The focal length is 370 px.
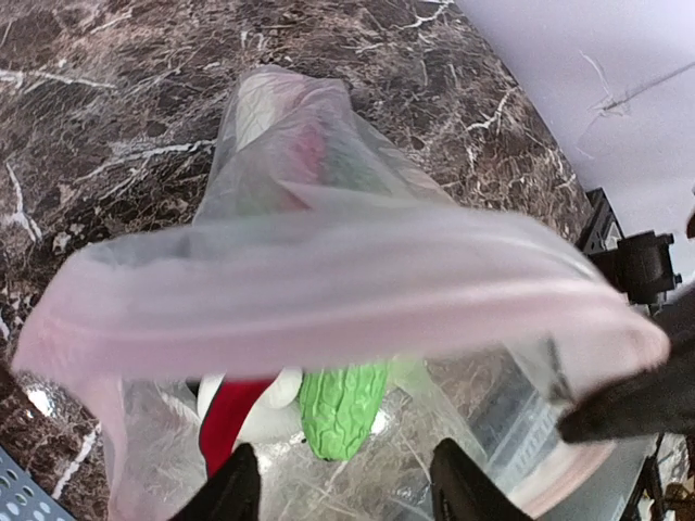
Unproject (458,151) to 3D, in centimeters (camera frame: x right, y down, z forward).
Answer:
(13.4, -12.3, 38.8)

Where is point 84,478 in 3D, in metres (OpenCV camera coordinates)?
(-0.173, 0.147, 0.182)

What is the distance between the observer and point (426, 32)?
1.377ft

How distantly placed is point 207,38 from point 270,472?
1.206 feet

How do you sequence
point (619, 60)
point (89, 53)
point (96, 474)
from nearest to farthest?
point (96, 474)
point (89, 53)
point (619, 60)

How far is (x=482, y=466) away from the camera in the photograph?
0.32 meters

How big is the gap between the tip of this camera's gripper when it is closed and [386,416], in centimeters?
21.1

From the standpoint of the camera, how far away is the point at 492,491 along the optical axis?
0.205 ft

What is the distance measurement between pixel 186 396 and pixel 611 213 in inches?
27.91

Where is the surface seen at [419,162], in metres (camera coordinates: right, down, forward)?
(0.081, -0.099, 0.357)

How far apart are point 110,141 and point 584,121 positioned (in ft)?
2.19

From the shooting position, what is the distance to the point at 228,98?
28.3 cm

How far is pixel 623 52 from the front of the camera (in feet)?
1.27

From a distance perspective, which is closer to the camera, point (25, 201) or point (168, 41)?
point (25, 201)

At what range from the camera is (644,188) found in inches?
19.46

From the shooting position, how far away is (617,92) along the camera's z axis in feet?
1.43

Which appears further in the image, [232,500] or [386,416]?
[386,416]

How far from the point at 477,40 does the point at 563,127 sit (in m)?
0.22

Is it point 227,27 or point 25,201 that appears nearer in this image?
point 25,201

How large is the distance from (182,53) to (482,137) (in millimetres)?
344

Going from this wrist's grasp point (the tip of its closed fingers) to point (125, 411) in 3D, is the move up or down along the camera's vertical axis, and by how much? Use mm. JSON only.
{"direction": "down", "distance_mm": 44}

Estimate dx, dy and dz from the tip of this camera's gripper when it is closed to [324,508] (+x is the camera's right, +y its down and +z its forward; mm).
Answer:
(-13, 139, 156)

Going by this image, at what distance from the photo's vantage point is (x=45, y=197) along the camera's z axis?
207 mm

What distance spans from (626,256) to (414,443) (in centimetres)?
33.1

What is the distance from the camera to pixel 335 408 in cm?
17.0

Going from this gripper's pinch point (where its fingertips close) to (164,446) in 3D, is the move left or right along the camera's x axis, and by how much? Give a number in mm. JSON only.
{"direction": "left", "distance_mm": 118}

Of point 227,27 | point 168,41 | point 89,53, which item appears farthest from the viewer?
point 227,27
